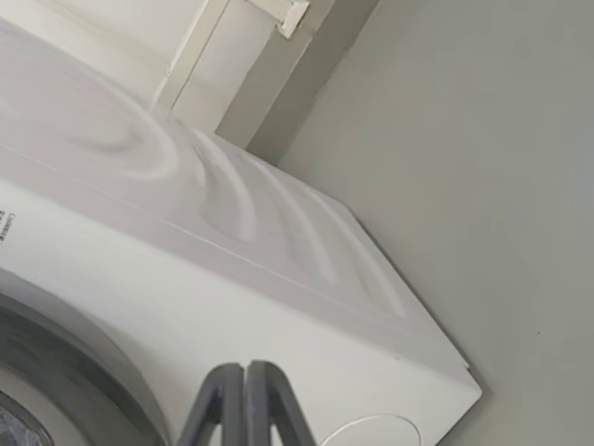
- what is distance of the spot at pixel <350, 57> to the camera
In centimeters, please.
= 115.2
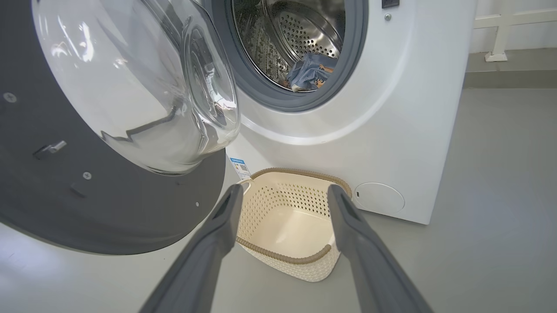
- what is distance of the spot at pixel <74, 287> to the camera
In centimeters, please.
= 59.6
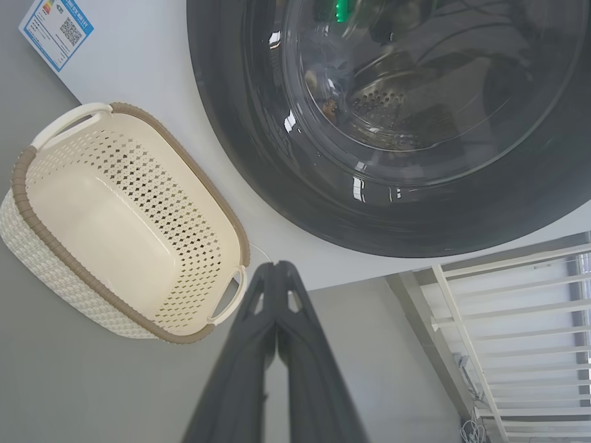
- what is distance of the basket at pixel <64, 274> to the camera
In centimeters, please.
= 29.1
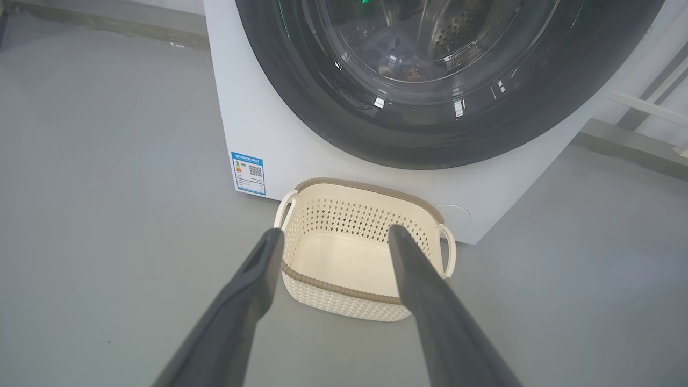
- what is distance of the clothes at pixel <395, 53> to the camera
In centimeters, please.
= 36.7
